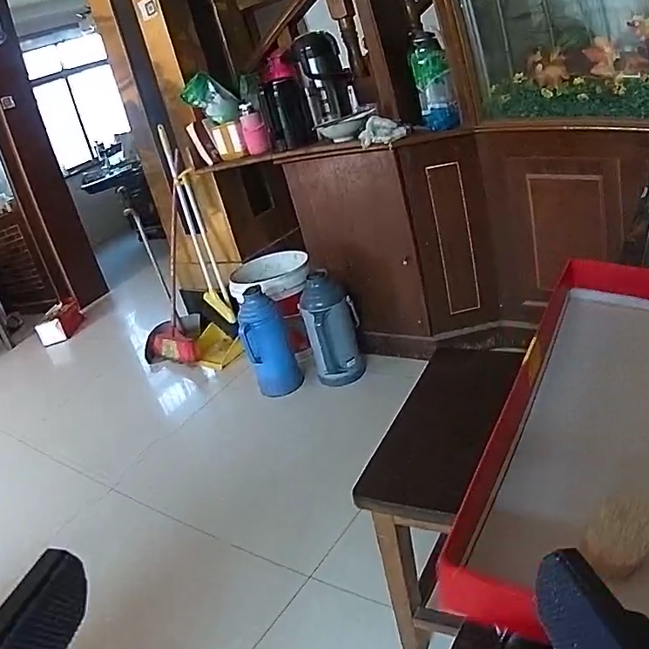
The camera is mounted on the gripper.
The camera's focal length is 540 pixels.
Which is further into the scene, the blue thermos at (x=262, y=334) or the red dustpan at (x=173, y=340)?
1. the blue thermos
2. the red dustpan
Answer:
2
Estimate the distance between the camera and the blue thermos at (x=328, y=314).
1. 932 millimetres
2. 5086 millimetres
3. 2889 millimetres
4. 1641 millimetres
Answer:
4
